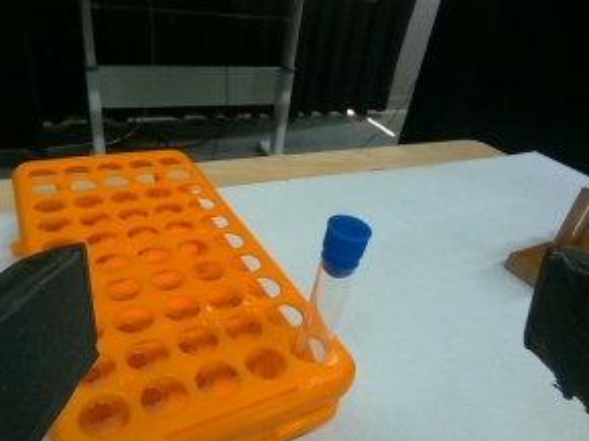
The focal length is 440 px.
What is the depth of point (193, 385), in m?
0.18
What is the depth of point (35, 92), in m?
1.40
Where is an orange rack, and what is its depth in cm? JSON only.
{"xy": [198, 393], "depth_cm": 17.4}
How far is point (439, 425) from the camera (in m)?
0.23
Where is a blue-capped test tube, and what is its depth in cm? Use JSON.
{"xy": [348, 232], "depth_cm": 15.7}
